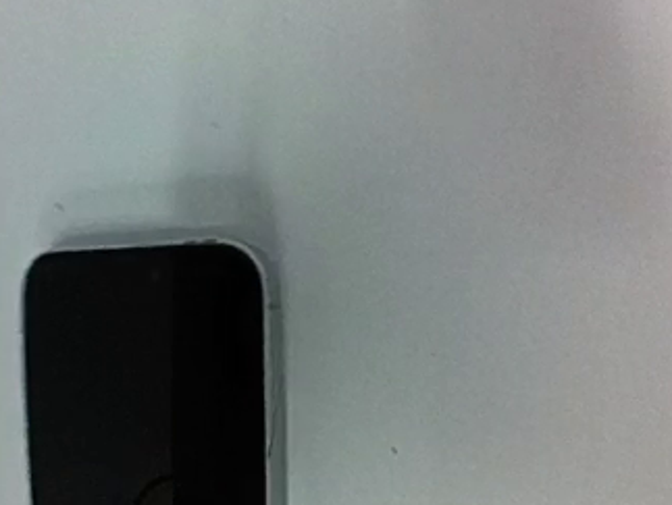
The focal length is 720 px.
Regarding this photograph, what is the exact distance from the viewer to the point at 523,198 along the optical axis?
0.151 meters

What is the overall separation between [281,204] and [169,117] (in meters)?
0.040

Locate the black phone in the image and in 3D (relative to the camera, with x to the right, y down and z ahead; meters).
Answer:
(152, 497), at (-0.044, 0.060, 0.163)

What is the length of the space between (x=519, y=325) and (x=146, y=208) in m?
0.096

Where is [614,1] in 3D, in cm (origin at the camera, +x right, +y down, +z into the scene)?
(6.4, -5.7, 14.8)

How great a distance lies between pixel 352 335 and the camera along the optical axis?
0.522 feet

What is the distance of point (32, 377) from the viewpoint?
6.96 inches

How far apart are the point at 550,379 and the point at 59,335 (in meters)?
0.120

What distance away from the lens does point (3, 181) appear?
194mm

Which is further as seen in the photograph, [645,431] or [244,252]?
[244,252]

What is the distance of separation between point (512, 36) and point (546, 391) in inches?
3.08

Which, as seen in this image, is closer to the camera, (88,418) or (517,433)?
(517,433)

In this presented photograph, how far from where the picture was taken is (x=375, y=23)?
0.164 meters

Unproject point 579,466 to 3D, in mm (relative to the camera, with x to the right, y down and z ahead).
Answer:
(52, 45, 142)

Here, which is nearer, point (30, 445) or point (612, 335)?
point (612, 335)

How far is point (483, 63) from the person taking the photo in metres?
0.156

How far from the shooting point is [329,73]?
16.7 cm

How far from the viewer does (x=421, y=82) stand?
0.160 meters
